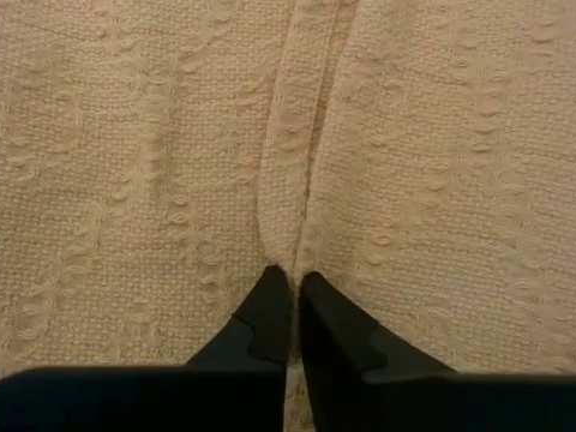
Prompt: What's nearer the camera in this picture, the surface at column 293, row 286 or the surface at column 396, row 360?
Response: surface at column 396, row 360

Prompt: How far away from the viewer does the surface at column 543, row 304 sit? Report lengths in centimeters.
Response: 11.8

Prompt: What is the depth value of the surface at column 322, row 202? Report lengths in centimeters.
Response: 11.2

